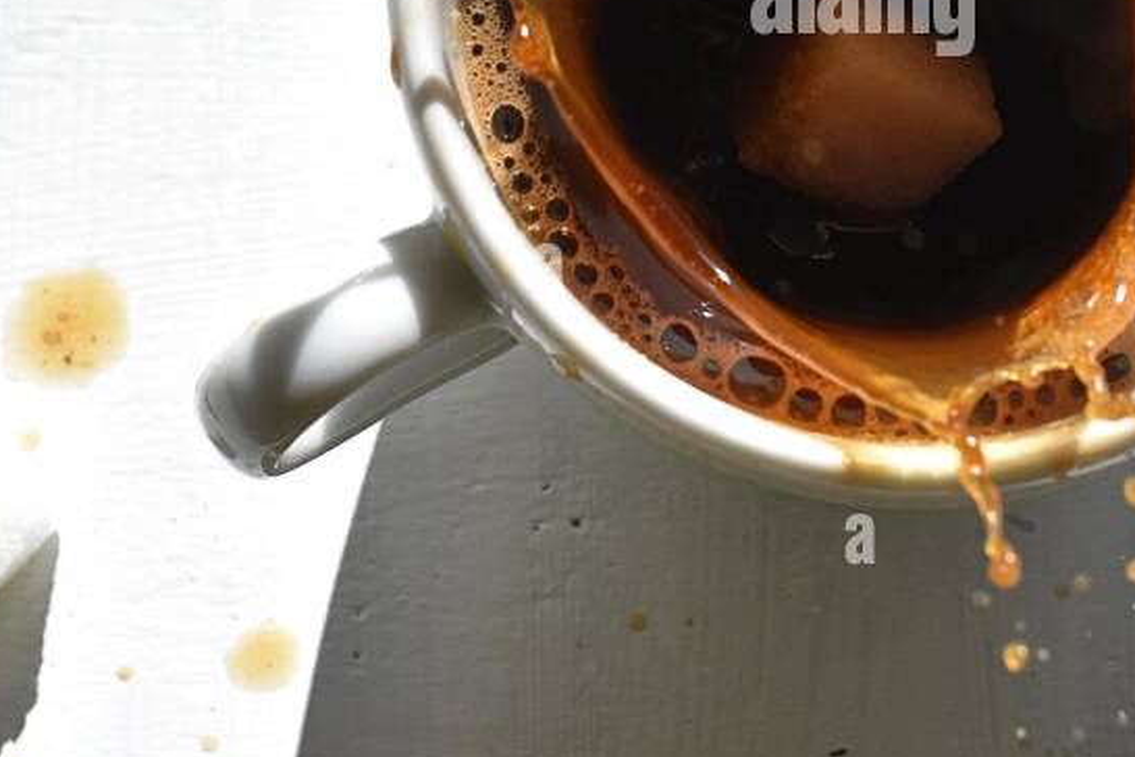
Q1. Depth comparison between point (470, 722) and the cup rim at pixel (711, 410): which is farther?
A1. point (470, 722)

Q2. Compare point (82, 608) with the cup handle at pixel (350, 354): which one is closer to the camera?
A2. the cup handle at pixel (350, 354)

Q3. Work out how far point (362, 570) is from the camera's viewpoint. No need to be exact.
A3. 16 inches

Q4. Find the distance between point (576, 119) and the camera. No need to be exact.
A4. 14 inches

